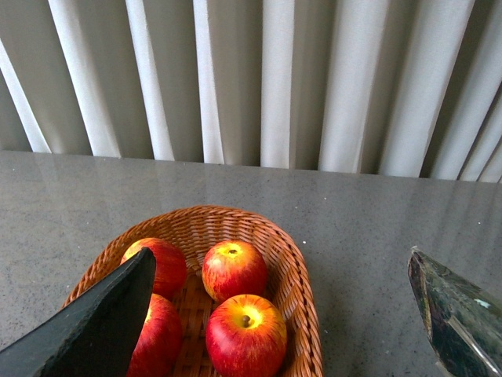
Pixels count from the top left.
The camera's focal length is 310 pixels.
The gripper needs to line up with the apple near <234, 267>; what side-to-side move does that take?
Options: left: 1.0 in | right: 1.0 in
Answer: left: 1.0 in
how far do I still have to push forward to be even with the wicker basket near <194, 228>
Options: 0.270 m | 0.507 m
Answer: 0.270 m
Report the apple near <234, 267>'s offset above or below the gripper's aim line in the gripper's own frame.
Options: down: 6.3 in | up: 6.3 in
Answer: down: 6.3 in
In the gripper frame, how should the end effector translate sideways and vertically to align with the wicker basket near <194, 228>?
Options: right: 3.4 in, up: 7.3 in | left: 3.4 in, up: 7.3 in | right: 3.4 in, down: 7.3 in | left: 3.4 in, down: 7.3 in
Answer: left: 3.4 in, down: 7.3 in
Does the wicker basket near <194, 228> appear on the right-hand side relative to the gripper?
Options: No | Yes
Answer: No
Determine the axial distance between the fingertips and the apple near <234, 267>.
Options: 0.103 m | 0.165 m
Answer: 0.165 m
